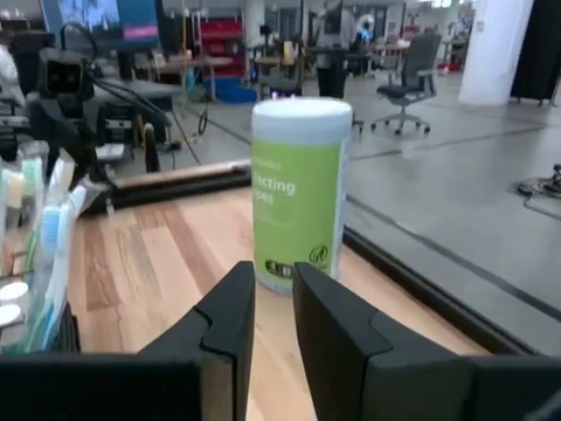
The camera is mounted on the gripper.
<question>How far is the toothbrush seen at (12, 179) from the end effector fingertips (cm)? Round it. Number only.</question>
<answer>27</answer>
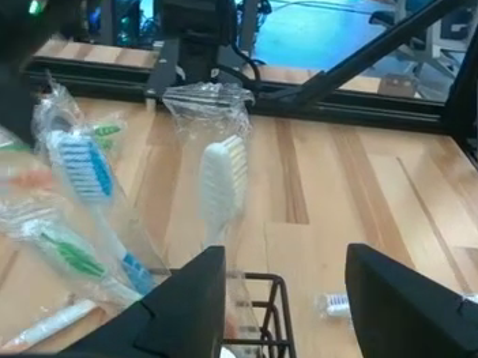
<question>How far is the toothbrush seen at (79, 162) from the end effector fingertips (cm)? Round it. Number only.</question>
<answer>9</answer>
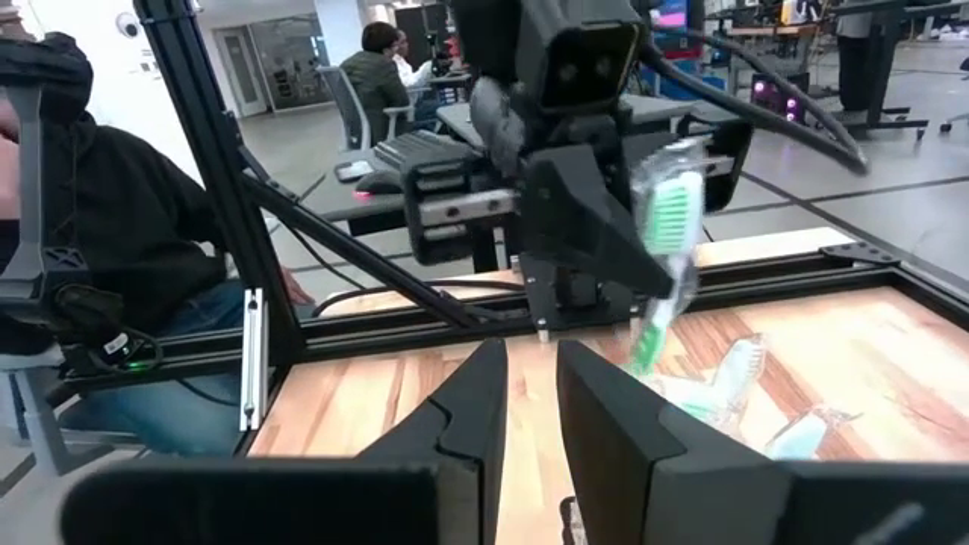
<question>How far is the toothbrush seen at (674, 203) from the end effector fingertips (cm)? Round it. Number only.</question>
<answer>9</answer>
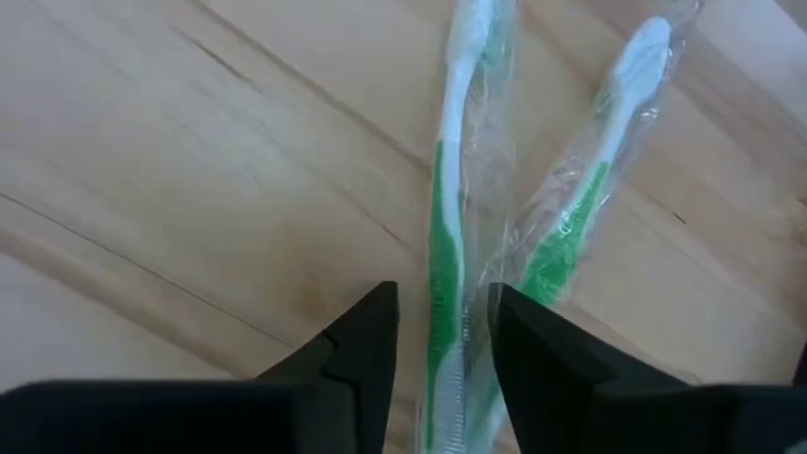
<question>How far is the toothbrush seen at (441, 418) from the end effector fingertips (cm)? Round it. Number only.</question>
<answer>3</answer>
